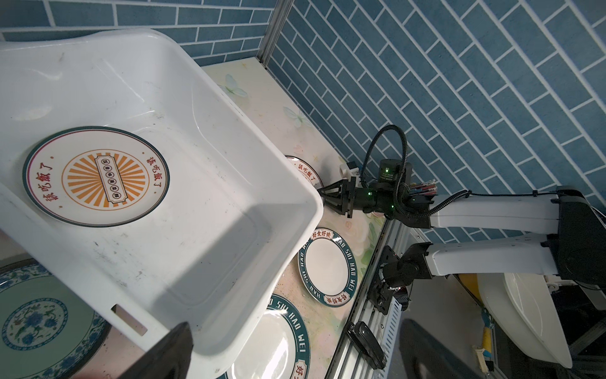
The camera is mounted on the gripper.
viewer distance to pixel (200, 365) (inches) = 8
depth at pixel (41, 161) (inches) = 12
measured depth of pixel (233, 288) (inches) = 15
pixel (163, 247) → pixel (233, 288) length (inches) = 5
pixel (433, 130) depth value (inches) = 25
viewer distance to pixel (163, 247) (inches) = 14
range pixel (336, 205) to pixel (264, 320) (inches) = 12
